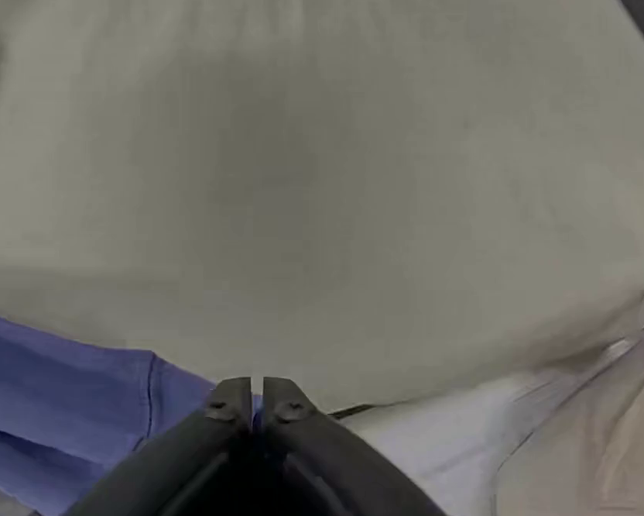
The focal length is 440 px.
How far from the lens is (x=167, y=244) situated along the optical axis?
0.217m

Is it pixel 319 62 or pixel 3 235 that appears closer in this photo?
pixel 3 235

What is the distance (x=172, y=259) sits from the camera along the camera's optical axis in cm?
21.7

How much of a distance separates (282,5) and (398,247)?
16.8cm

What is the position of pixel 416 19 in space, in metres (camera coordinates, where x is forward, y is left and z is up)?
(0.266, -0.069, 0.157)

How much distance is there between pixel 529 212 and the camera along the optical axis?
0.891 ft

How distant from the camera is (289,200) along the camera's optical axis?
0.234 m

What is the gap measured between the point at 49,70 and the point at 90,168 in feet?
0.229

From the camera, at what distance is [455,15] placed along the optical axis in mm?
272

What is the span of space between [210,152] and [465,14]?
20.7 cm

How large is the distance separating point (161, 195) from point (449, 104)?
7.25 inches

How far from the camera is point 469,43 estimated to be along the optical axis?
0.270 meters

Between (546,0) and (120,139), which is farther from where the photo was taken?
(546,0)

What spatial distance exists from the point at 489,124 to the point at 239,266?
182 mm

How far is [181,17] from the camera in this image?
0.750ft

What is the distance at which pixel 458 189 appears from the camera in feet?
0.850

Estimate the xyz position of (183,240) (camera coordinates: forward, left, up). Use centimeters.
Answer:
(21.9, 7.1, 0.8)

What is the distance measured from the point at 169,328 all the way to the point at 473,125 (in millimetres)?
218

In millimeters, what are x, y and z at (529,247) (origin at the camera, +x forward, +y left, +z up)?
(269, -135, 3)

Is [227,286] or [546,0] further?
[546,0]

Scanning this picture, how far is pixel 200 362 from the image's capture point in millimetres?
216
